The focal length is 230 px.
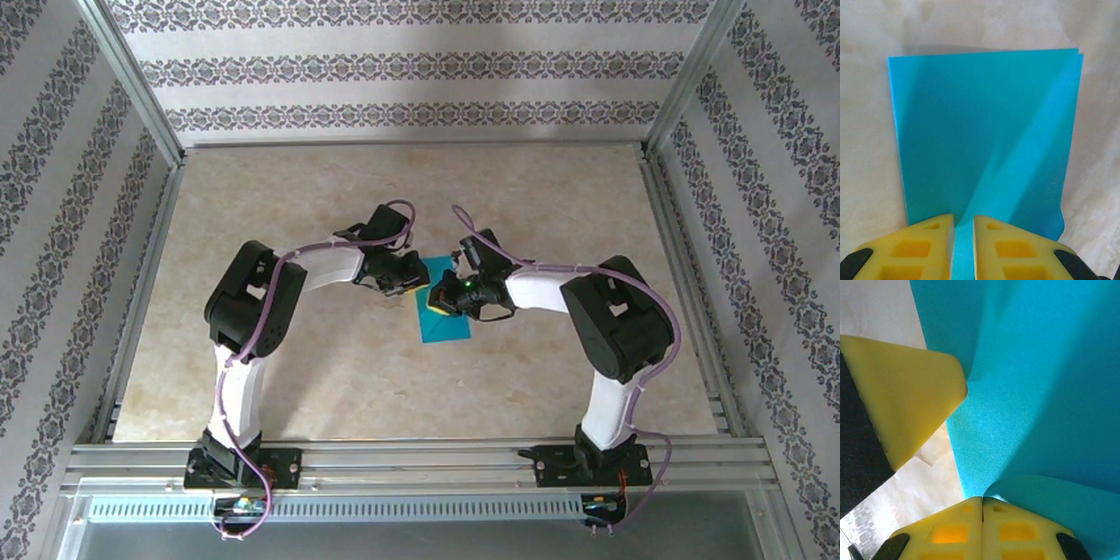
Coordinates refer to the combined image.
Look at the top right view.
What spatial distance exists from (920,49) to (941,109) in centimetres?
1.9

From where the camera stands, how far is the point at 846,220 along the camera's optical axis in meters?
0.065

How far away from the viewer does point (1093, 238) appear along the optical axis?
0.687 ft

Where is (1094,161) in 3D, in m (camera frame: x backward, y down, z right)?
(-0.164, 0.015, 0.079)

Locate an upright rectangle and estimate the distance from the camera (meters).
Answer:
[983,134], 0.091 meters

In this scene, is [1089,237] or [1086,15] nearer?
[1086,15]

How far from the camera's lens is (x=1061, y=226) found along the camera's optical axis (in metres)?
0.161

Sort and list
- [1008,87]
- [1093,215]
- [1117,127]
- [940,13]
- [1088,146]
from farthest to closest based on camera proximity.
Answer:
[1093,215] > [1117,127] > [1088,146] > [1008,87] > [940,13]

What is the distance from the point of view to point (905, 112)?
0.068m

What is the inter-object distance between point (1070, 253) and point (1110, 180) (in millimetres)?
154

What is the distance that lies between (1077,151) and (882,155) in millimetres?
117

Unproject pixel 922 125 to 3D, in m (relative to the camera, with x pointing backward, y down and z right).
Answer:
(-0.072, -0.005, -0.019)

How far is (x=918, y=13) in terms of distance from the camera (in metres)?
0.063

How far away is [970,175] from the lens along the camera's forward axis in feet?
0.303

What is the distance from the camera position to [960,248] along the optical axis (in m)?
0.101

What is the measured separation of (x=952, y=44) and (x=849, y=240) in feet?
0.227

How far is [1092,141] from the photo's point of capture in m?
0.154
